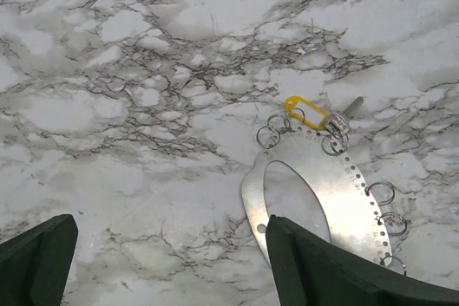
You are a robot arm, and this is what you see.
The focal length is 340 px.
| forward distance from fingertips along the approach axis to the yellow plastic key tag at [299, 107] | 20.1 centimetres |
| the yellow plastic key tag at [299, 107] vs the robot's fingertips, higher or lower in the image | Higher |
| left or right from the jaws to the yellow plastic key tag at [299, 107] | Right |
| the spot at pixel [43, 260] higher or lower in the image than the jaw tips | Lower |
